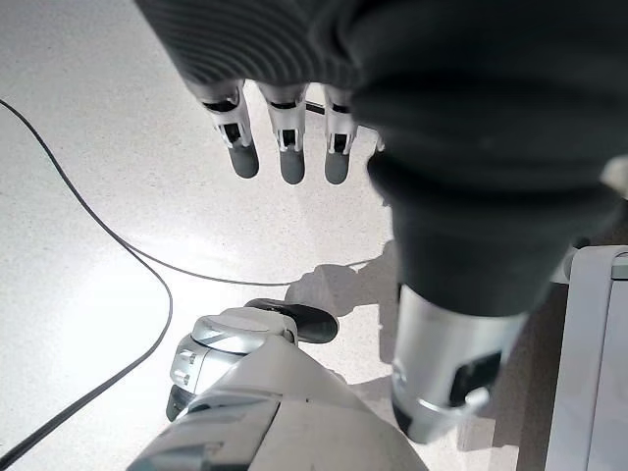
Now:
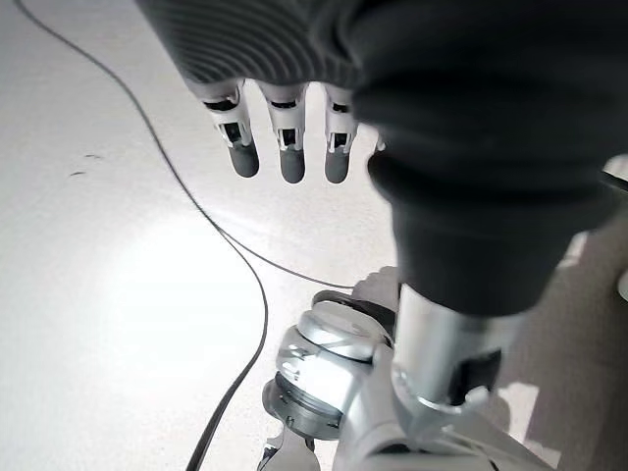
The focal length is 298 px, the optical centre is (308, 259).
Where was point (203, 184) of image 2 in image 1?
[114, 209]
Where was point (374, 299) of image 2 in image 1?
[304, 302]
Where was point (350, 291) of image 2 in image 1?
[282, 297]
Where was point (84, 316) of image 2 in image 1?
out of view
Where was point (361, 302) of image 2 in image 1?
[291, 306]
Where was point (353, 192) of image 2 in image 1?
[271, 201]
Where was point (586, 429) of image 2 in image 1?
[508, 394]
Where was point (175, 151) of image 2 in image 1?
[80, 178]
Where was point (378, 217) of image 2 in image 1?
[298, 222]
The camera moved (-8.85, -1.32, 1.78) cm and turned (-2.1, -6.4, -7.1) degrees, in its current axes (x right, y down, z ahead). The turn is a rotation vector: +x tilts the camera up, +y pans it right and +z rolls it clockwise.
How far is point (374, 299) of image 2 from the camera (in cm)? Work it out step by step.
Match in image 1: (304, 302)
Lens distortion: small
Without the rotation = (304, 302) rotated by (2.1, 6.4, 7.1) degrees = (333, 292)
Disparity in x = 333 - 374 = -41 px
Pixels from centre = 333 - 308 = 25 px
Depth = (focal length × move right - pixels from centre × move ahead) / disparity = (298 × (-8.85) - 25 × 1.78) / (-41) = (-2637.3 - 44.5) / (-41) = -2681.8 / (-41) = 65.4 cm
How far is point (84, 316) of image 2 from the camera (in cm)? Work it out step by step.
Match in image 1: out of view, so can't triangulate
Depth ≈ 66.3 cm
